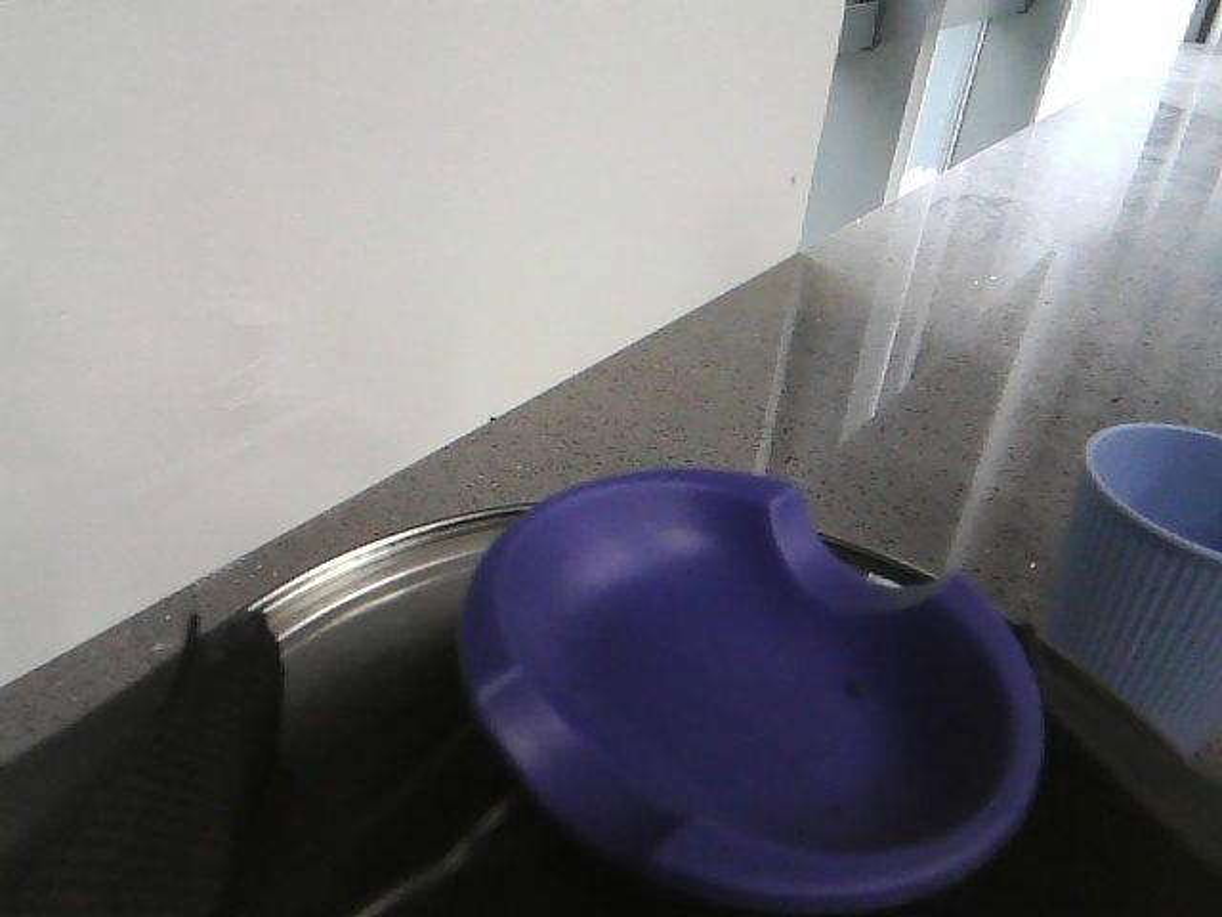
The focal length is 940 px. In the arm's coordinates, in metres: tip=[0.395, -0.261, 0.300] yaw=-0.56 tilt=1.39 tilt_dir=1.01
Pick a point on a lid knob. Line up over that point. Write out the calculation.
Lid knob: at (755, 688)
Spot straight below the gripper: (608, 688)
Error right in the image ≈ 0.016 m
Error up in the image ≈ -0.007 m
Image right, in the arm's axes = (cos(yaw), sin(yaw)) = (cos(-0.56), sin(-0.56)) = (0.847, -0.531)
Image up, in the arm's axes = (-sin(yaw), cos(yaw)) = (0.531, 0.847)
Move = error right × image right + error up × image up = 0.016 × (0.847, -0.531) + (-0.007) × (0.531, 0.847) = (0.010, -0.014) m
New position = tip + move = (0.395, -0.261) + (0.010, -0.014) = (0.405, -0.275) m
Length of the move = √(0.010² + (-0.014)²) = 0.017 m
Lined up before moving (within 0.02 m)? 0.017 < 0.02, so yes
